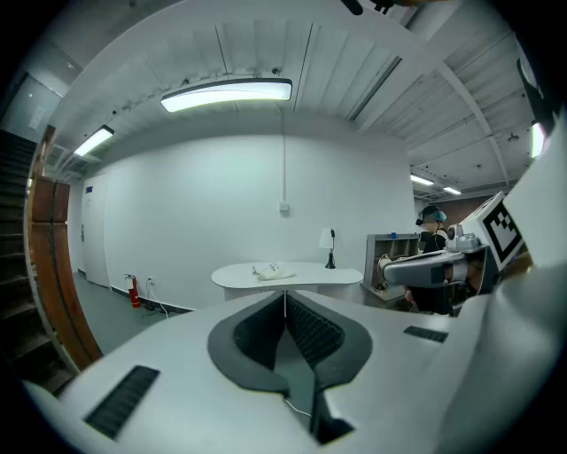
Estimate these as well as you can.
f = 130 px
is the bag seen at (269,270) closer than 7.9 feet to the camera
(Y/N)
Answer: Y
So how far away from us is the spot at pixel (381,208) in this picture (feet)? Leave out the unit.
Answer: 4.8
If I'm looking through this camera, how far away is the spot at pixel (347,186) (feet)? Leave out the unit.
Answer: 4.7
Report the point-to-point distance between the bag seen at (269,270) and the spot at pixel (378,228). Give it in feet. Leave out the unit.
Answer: 4.6
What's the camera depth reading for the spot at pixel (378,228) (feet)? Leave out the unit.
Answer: 4.7
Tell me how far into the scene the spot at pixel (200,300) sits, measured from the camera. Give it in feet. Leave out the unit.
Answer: 4.2
